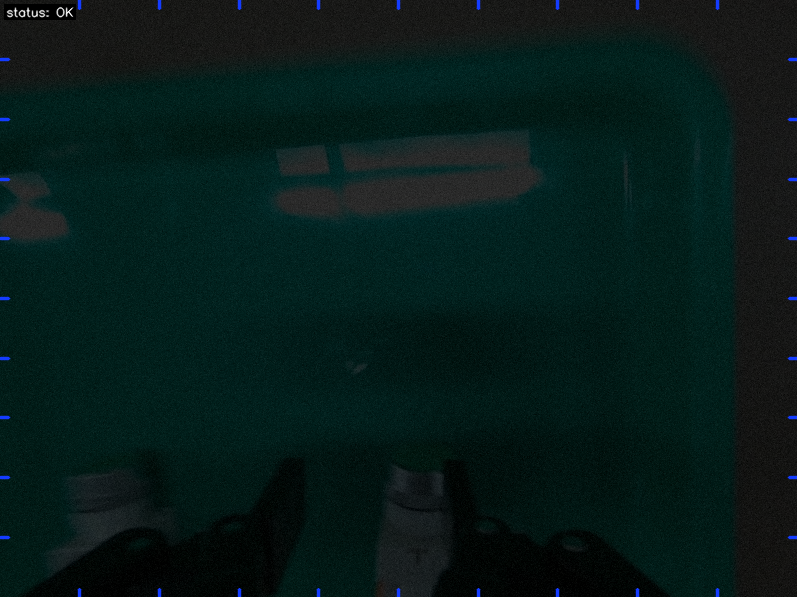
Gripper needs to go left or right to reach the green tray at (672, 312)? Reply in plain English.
Hmm, right.
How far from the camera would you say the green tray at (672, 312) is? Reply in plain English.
Estimated at 178 millimeters.
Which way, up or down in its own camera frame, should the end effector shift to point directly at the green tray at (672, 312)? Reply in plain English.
I'd say up.
